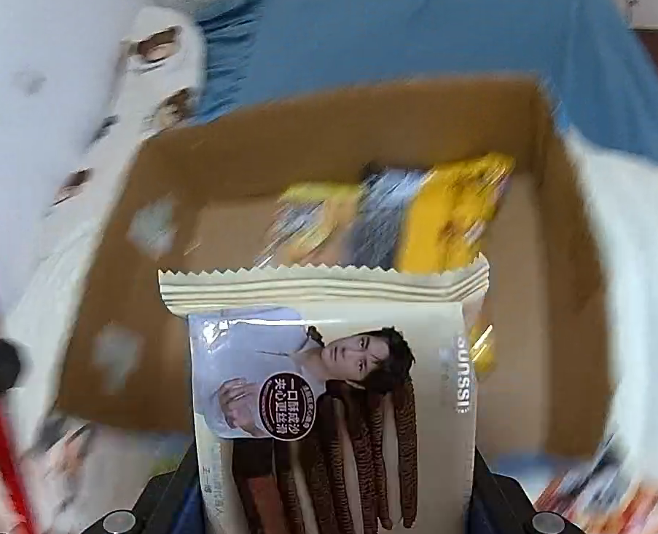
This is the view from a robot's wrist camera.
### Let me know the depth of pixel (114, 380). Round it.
about 32 cm

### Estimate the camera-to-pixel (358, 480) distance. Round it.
about 8 cm

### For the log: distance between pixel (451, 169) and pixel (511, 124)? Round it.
about 6 cm

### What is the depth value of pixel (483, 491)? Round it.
about 8 cm

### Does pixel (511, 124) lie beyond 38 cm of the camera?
no

